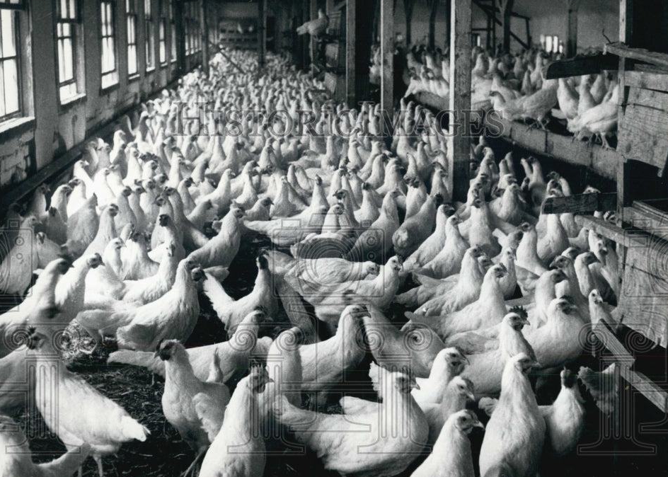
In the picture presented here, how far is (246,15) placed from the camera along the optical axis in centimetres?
877

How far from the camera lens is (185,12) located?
1163 cm

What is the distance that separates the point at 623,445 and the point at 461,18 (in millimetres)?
3346

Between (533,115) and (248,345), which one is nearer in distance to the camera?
(248,345)

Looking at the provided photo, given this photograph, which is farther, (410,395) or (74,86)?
(74,86)

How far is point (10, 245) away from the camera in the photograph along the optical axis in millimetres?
4315

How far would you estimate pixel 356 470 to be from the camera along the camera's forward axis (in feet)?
11.4

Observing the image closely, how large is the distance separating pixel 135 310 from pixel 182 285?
29 cm

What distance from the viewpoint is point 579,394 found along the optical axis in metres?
3.51

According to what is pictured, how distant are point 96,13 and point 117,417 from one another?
5367 mm

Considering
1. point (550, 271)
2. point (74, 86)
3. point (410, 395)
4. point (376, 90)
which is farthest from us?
point (376, 90)

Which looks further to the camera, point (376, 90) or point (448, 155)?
point (376, 90)

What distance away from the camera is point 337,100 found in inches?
397

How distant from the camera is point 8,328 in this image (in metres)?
3.86

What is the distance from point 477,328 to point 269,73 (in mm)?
8394

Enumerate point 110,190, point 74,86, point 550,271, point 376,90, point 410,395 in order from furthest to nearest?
point 376,90, point 74,86, point 110,190, point 550,271, point 410,395

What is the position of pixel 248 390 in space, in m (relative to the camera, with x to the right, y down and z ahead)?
(-0.37, 0.66, 3.45)

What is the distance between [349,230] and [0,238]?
2.15 metres

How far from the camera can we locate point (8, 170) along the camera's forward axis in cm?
554

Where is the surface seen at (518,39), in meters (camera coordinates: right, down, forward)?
(3.59, -3.87, 15.62)

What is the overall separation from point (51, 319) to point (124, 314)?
1.26 feet

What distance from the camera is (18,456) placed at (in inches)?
134

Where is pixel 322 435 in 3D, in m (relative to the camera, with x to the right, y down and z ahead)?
(-0.05, 0.87, 3.53)
